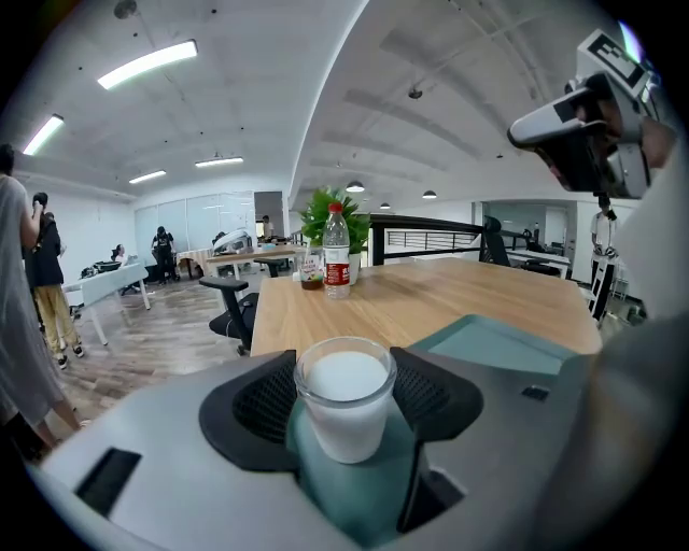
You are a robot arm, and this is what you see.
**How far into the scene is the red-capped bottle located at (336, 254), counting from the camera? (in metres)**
0.38

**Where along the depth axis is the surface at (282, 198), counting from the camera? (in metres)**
4.60

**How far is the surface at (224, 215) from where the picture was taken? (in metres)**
4.01

